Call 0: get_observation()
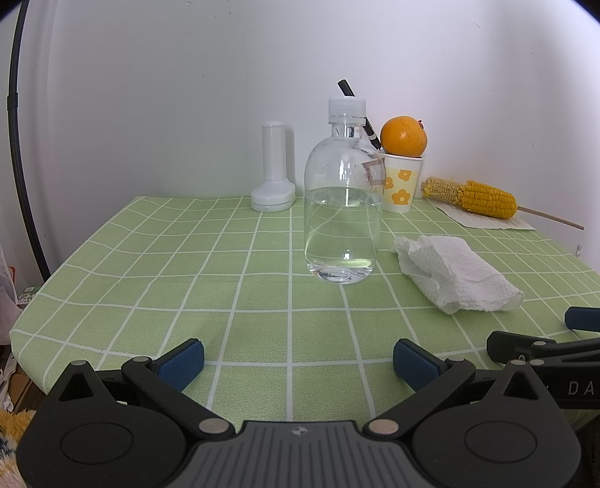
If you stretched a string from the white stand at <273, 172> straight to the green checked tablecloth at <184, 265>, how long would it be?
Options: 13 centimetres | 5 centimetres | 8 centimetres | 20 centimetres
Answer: 20 centimetres
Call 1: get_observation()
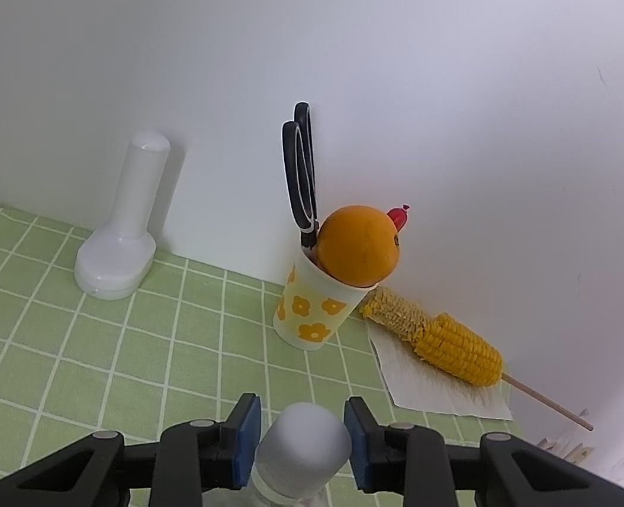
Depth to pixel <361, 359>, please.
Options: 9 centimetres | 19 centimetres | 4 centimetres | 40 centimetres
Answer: 40 centimetres
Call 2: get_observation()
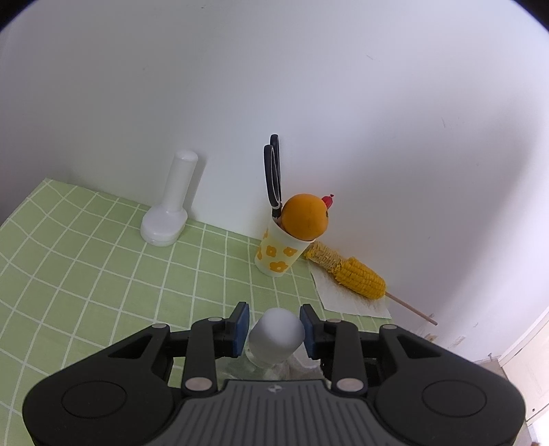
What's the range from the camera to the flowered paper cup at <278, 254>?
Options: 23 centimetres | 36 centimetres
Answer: 36 centimetres
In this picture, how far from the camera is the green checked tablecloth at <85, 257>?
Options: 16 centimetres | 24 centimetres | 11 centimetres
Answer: 24 centimetres
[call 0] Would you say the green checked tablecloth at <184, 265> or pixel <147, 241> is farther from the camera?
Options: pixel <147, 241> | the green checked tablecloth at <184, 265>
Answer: pixel <147, 241>
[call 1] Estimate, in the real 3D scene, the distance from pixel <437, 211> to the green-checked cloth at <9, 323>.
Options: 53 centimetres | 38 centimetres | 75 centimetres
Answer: 38 centimetres
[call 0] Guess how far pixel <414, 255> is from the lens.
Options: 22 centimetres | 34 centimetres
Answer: 22 centimetres
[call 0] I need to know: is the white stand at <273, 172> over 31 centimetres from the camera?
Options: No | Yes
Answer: Yes
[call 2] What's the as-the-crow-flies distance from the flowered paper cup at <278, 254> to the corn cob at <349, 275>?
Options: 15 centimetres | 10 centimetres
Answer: 15 centimetres
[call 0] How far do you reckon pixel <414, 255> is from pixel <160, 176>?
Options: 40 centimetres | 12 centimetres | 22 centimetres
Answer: 40 centimetres
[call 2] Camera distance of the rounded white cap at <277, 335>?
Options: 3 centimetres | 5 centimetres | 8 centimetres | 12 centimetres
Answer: 12 centimetres
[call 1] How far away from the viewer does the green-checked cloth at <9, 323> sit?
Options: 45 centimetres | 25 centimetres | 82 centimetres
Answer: 25 centimetres
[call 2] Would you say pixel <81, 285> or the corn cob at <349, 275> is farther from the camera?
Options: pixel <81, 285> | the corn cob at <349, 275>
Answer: the corn cob at <349, 275>
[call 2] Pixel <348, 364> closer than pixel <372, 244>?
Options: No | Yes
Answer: Yes
